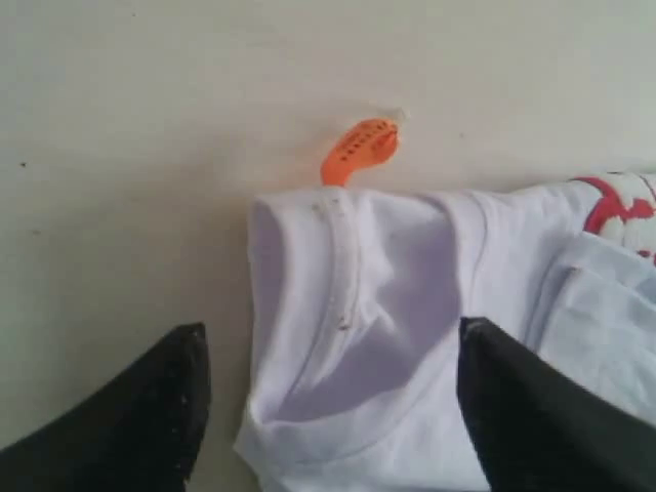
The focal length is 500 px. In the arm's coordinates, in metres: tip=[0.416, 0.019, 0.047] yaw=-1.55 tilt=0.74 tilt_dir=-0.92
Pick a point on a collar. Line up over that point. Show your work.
Collar: at (343, 257)
Going straight down, the gripper lands at: (274, 340)
Gap right in the image ≈ 0.018 m
Gap up in the image ≈ 0.023 m
Image right, in the arm's axes = (cos(yaw), sin(yaw)) = (cos(-1.55), sin(-1.55)) = (0.021, -1.000)
Image up, in the arm's axes = (-sin(yaw), cos(yaw)) = (1.000, 0.021)
Move = gap right × image right + gap up × image up = 0.018 × (0.021, -1.000) + 0.023 × (1.000, 0.021) = (0.023, -0.018) m
Goal = tip + move = (0.416, 0.019) + (0.023, -0.018) = (0.439, 0.001) m
Length of the move = √(0.023² + (-0.018)²) = 0.029 m
Lined up before the move (within 0.02 m)? 0.029 ≥ 0.02, so no
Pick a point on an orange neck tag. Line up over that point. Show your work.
Orange neck tag: at (359, 149)
Going straight down, the gripper lands at: (274, 340)
Gap right in the image ≈ 0.044 m
Gap up in the image ≈ 0.062 m
Image right, in the arm's axes = (cos(yaw), sin(yaw)) = (cos(-1.55), sin(-1.55)) = (0.021, -1.000)
Image up, in the arm's axes = (-sin(yaw), cos(yaw)) = (1.000, 0.021)
Move = gap right × image right + gap up × image up = 0.044 × (0.021, -1.000) + 0.062 × (1.000, 0.021) = (0.063, -0.043) m
Goal = tip + move = (0.416, 0.019) + (0.063, -0.043) = (0.479, -0.024) m
Length of the move = √(0.063² + (-0.043)²) = 0.076 m
Lined up before the move (within 0.02 m)? 0.076 ≥ 0.02, so no
